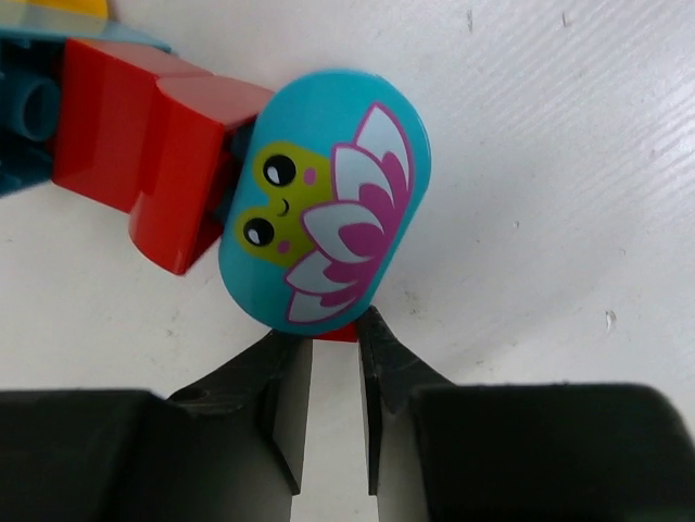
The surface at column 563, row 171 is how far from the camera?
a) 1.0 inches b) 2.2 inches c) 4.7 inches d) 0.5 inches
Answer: c) 4.7 inches
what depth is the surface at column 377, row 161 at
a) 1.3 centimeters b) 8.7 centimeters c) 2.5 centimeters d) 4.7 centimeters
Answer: b) 8.7 centimeters
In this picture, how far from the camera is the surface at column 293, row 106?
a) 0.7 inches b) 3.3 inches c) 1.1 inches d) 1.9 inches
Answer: b) 3.3 inches
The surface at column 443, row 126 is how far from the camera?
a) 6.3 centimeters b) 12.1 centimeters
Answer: b) 12.1 centimeters
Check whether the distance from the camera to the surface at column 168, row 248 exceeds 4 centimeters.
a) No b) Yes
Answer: b) Yes
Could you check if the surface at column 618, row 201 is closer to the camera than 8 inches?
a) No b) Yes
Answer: b) Yes
